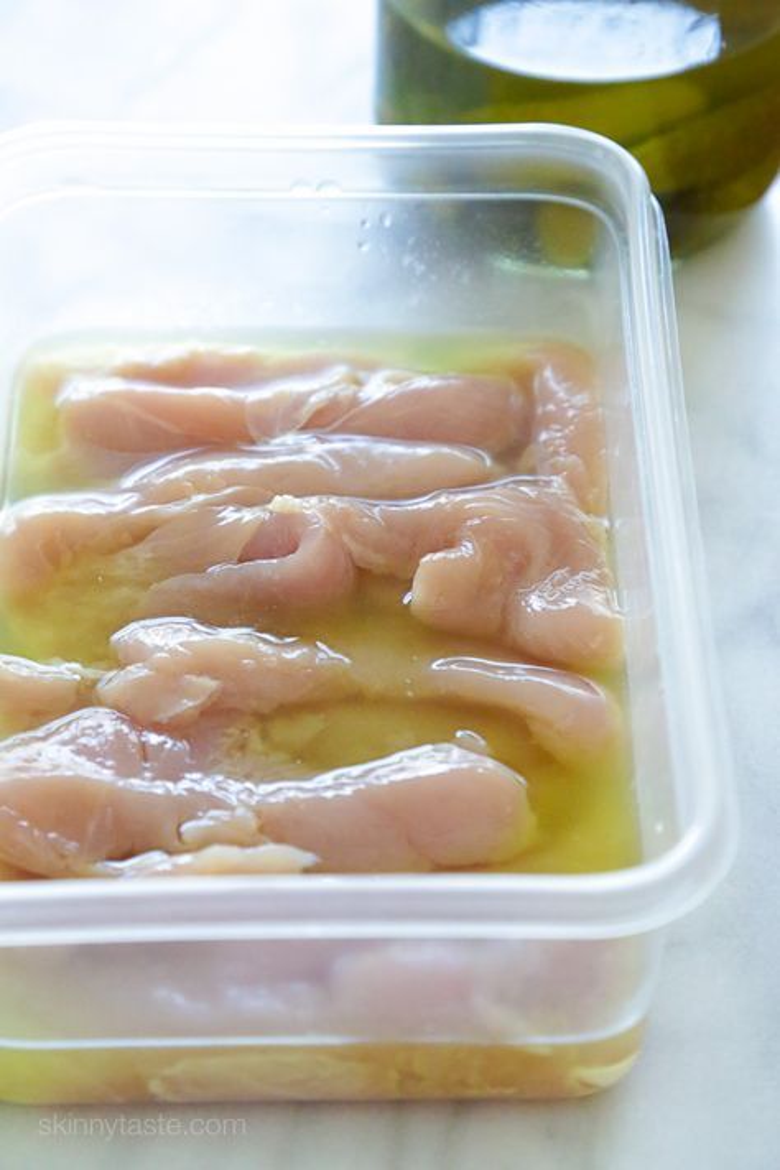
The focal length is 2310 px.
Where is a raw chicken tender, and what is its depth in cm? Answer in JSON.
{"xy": [318, 673], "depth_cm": 54.2}
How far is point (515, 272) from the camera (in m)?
0.627
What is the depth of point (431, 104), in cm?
63.3
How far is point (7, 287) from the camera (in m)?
0.617
